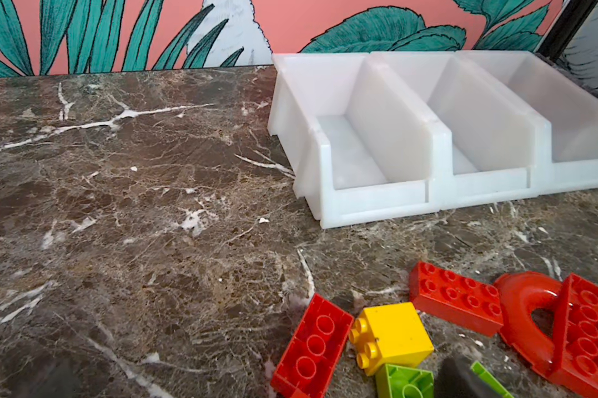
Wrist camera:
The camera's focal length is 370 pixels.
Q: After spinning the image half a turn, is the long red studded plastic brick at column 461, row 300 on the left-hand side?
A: yes
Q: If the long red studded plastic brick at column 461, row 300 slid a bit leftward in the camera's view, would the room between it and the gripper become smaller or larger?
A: smaller
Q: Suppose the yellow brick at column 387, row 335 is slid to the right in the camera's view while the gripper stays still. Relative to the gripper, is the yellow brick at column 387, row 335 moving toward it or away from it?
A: away from it
